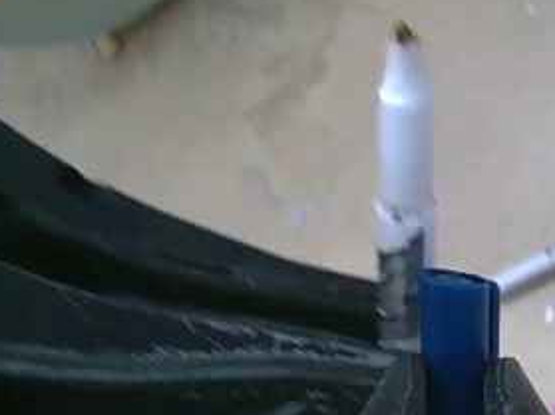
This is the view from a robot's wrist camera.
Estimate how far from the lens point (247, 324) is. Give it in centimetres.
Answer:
Roughly 14.4 centimetres
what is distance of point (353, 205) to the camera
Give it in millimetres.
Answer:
Roughly 455 millimetres
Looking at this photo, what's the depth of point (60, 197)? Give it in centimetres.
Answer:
Roughly 15.3 centimetres
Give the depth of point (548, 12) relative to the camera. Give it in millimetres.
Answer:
Roughly 416 millimetres
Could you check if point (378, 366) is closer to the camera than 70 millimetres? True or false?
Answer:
False
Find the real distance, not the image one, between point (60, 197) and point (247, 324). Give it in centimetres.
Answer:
Roughly 3.8 centimetres
